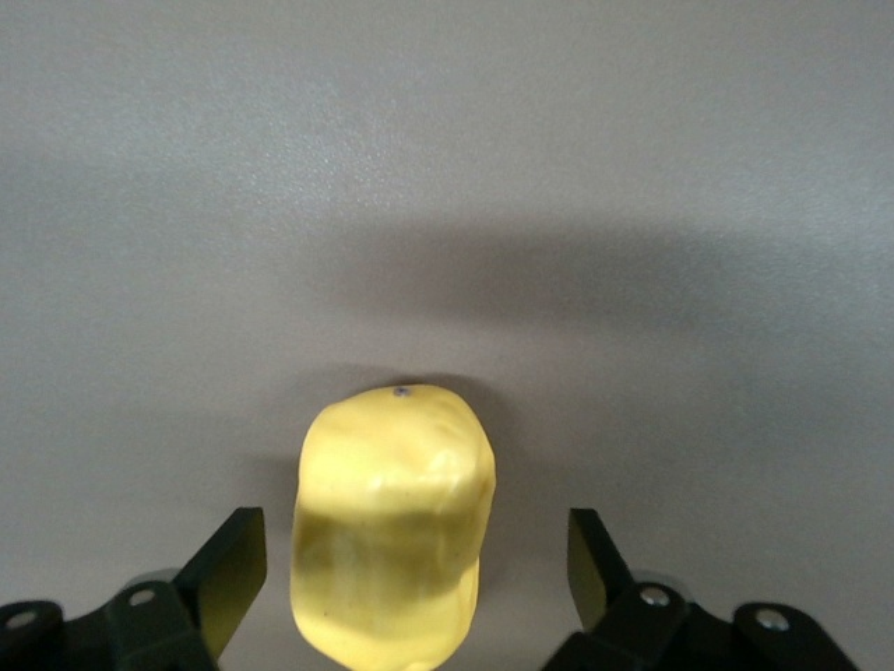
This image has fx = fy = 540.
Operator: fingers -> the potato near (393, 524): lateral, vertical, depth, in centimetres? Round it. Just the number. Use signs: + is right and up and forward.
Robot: -1, 2, -2
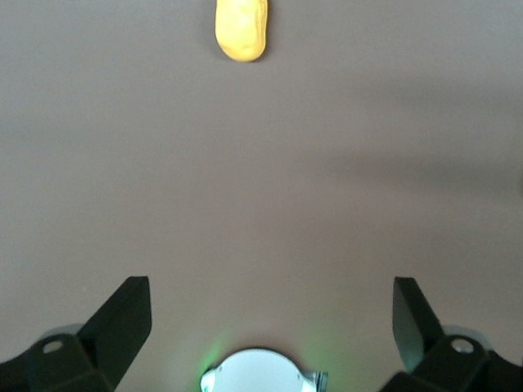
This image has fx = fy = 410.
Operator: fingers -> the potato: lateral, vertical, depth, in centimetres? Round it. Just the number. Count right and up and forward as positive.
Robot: -5, 18, 31
